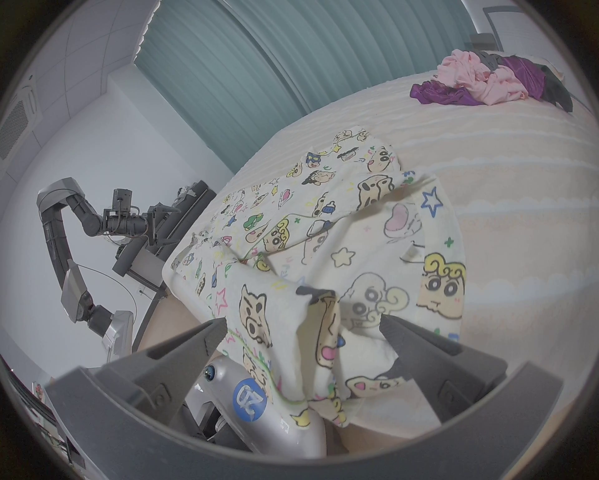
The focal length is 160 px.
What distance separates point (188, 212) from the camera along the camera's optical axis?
182.7 cm

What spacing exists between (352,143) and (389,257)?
0.272 metres

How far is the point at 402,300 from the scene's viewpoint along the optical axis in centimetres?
9.1

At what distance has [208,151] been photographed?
1970 millimetres

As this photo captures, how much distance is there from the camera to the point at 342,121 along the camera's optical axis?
1.464ft

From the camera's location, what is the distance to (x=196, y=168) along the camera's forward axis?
6.202 feet

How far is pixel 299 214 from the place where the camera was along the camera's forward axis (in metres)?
0.223

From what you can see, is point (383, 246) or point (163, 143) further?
point (163, 143)

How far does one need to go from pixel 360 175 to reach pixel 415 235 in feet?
0.331

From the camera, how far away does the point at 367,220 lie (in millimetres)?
159

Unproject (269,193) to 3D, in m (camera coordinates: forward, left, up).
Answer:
(0.362, 0.071, 0.110)

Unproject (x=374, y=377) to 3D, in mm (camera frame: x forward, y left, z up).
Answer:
(68, -42, -76)

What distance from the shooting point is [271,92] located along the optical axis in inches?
50.16

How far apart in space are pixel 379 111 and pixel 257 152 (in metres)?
0.930

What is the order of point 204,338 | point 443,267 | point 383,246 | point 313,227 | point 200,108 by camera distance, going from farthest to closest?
point 200,108 > point 313,227 > point 383,246 > point 443,267 > point 204,338

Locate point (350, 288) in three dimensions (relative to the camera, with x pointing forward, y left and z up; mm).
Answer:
(113, -38, -35)

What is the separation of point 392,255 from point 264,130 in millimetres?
2119

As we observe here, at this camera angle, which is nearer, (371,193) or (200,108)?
(371,193)

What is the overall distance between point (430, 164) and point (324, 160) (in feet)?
0.673

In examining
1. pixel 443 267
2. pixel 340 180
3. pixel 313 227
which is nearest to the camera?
pixel 443 267

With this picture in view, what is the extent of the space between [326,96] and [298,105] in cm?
31.3

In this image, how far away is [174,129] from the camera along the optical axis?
154.9 centimetres
